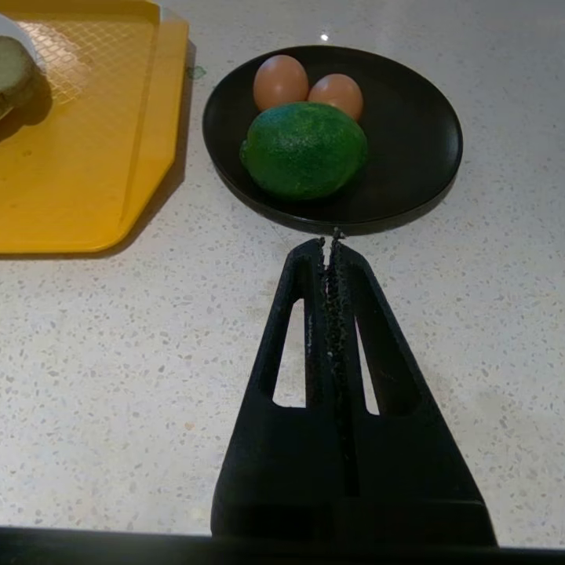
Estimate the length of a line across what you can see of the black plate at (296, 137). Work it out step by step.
True size ≈ 19.8 cm
Opposite edges: (205, 141), (461, 131)
Size in the image = √((461 - 205)² + (141 - 131)²) = 256 px
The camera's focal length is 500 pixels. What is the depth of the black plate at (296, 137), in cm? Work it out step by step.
Depth = focal length × true size / size in the image = 500 × 19.8 / 256 = 38.7 cm
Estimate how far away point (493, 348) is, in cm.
31.9
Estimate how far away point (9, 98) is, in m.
0.371
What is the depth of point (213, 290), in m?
0.329
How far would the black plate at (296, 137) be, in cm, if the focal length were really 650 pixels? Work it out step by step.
Depth = focal length × true size / size in the image = 650 × 19.8 / 256 = 50.3 cm
